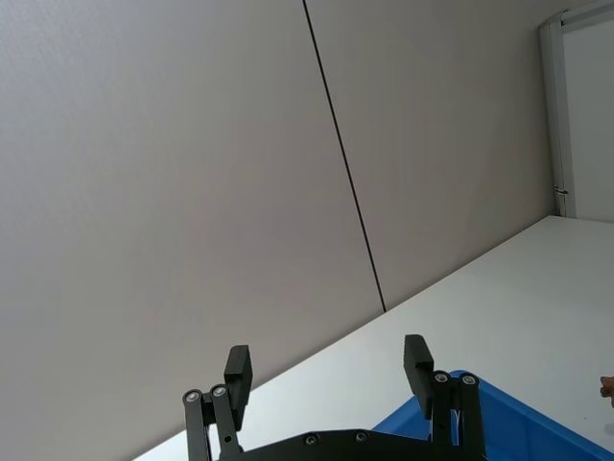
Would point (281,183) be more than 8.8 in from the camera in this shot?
Yes.
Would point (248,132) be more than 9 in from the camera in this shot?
Yes.
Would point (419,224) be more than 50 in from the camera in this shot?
No.
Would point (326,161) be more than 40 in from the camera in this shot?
No.
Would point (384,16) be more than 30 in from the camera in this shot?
No.
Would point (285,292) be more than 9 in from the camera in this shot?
Yes.
